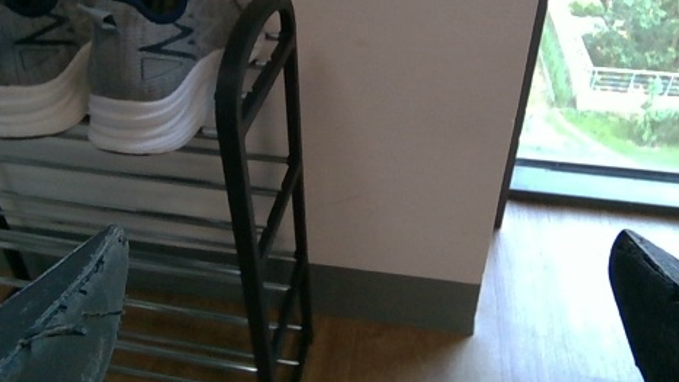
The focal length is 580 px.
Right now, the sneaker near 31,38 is 15.4 in from the gripper tips.
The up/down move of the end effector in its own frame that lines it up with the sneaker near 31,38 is 3.6 in down.
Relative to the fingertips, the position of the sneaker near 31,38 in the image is higher.
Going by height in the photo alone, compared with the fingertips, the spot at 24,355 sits lower.
